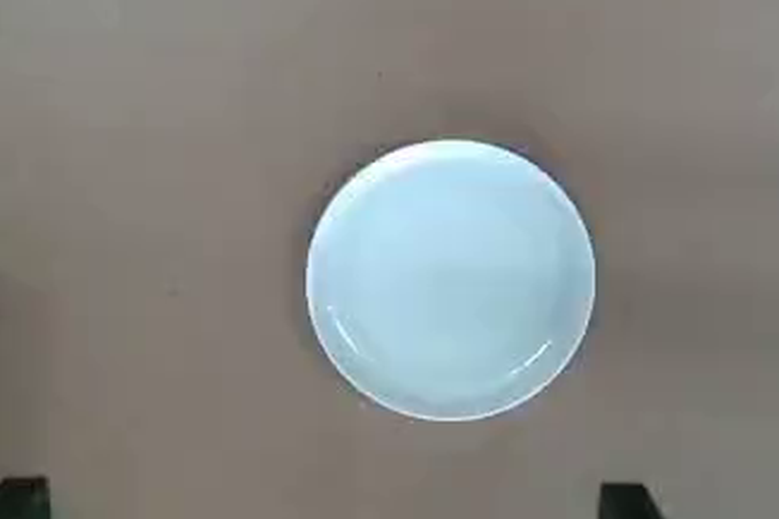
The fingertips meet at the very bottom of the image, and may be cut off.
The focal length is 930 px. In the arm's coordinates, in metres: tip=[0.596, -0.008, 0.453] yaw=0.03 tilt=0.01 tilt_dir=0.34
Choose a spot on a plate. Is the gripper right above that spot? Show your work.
Plate: pixel (452, 252)
Spot straight below the gripper: (372, 189)
Offset right in the picture: about 0.052 m
Offset up in the picture: about -0.042 m
Picture right, in the arm's axes = (cos(yaw), sin(yaw)) = (cos(0.03), sin(0.03)) = (1.000, 0.030)
Picture up, in the arm's axes = (-sin(yaw), cos(yaw)) = (-0.030, 1.000)
Move = offset right * picture right + offset up * picture up = 0.052 * (1.000, 0.030) + (-0.042) * (-0.030, 1.000) = (0.053, -0.040) m
New position = tip + move = (0.596, -0.008) + (0.053, -0.040) = (0.649, -0.048) m
Distance to move = sqrt(0.053^2 + (-0.040)^2) = 0.066 m
Lined up (within 0.02 m)? 0.066 >= 0.02, so no
